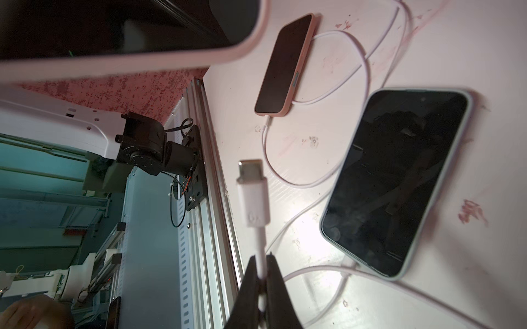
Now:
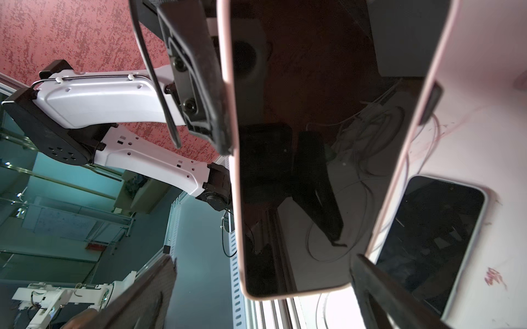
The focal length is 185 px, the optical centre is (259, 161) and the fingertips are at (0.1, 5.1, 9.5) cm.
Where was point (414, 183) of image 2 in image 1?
[377, 103]
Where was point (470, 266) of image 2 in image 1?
[441, 201]
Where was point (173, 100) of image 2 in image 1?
out of view
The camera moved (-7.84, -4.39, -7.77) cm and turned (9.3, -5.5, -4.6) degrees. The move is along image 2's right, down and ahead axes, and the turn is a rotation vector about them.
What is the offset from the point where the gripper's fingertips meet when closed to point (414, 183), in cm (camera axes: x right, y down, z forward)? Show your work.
Same point in image 1: (377, 103)
Lens distortion: small, but non-square pixels can throw off triangulation
Depth: about 25.2 cm
Right of the camera = (x - centre x) * depth / focal length = (414 - 259) * 25.2 / 185 = 21.1 cm
Down from the camera = (y - centre y) * depth / focal length = (183 - 161) * 25.2 / 185 = 3.0 cm
From the fingertips = (right, down, depth) - fingertips = (21.1, 3.0, 25.2) - (0.1, 5.1, 9.5) = (21.0, -2.1, 15.7) cm
Between the fingers? no
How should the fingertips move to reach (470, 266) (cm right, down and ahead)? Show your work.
Same point in image 1: (441, 201)
Lens distortion: small
Corrected for the turn = (441, 201) rotated by (-9.3, 5.5, 4.6) degrees = (487, 259)
Disparity in x = 487 - 470 = 17 px
Pixels from centre = 487 - 259 = 228 px
Depth = (focal length * move right - pixels from centre * move ahead) / disparity = (185 * (-7.84) - 228 * (-7.77)) / 17 = (-1450.4 - (-1771.56)) / 17 = 321.16 / 17 = 18.9 cm
Right of the camera: about 21.6 cm
Down from the camera: about 10.2 cm
From the fingertips = (right, down, depth) - fingertips = (21.6, 10.2, 18.9) - (0.1, 5.1, 9.5) = (21.5, 5.1, 9.4) cm
Between the fingers? no
